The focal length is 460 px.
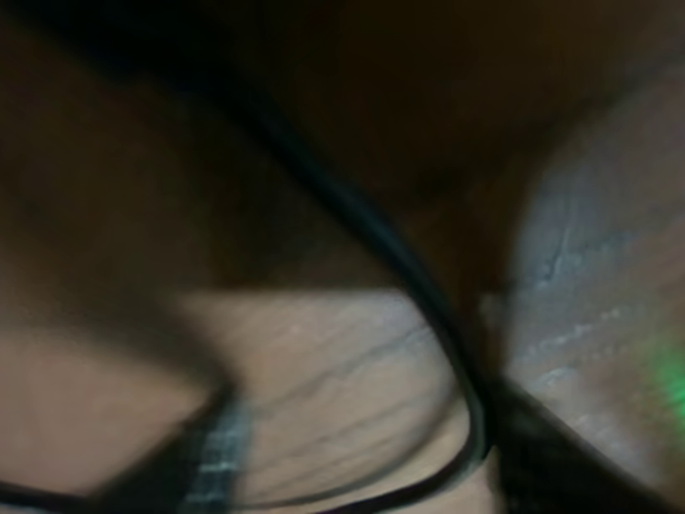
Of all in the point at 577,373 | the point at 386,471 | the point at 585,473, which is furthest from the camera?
the point at 386,471

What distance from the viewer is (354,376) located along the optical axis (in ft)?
0.29

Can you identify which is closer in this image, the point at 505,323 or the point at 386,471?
the point at 505,323

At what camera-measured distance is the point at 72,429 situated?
0.11 metres

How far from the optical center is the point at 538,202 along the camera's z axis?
6.3 cm

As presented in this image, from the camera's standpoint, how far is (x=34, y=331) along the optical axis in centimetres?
8.4

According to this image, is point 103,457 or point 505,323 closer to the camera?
point 505,323

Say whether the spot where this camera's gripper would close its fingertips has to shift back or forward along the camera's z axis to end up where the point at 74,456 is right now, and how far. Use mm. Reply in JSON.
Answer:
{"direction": "forward", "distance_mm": 20}

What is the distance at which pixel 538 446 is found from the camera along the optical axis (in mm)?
69

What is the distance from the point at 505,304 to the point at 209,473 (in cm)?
5.6

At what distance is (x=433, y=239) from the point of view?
0.07 metres

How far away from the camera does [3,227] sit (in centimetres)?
6.9

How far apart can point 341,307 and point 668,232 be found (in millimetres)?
51

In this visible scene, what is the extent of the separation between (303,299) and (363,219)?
0.061 feet

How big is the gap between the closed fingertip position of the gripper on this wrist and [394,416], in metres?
0.009

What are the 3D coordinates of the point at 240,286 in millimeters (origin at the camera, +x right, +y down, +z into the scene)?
(-16, 5, 75)

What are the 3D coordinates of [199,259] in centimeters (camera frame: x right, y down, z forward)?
(-2.2, 0.0, 7.2)

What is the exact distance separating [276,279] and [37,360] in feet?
0.17

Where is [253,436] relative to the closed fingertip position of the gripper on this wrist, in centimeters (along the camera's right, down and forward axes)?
(-2.2, 0.6, 0.9)

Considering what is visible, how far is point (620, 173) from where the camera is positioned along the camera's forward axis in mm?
60

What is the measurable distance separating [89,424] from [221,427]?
0.04 meters

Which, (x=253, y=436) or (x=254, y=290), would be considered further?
(x=253, y=436)

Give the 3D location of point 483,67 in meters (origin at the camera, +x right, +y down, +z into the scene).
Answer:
(0.016, -0.022, 0.052)

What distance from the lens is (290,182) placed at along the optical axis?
0.205ft

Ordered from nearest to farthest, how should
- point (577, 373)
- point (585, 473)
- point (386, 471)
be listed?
1. point (585, 473)
2. point (577, 373)
3. point (386, 471)

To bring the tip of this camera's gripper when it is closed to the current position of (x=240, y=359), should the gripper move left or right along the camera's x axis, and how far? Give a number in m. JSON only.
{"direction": "left", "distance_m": 0.022}

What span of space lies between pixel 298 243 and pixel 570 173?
39mm
